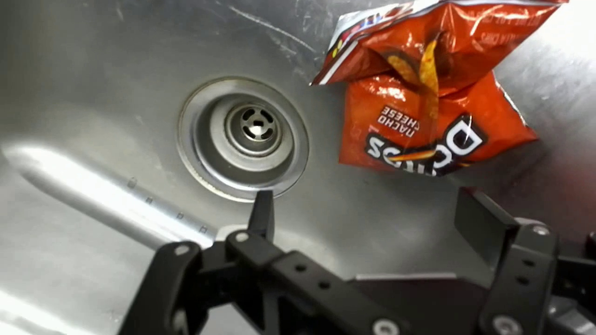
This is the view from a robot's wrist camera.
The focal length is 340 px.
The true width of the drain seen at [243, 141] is 11.5cm.
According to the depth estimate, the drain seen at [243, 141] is 33.7cm from the camera.
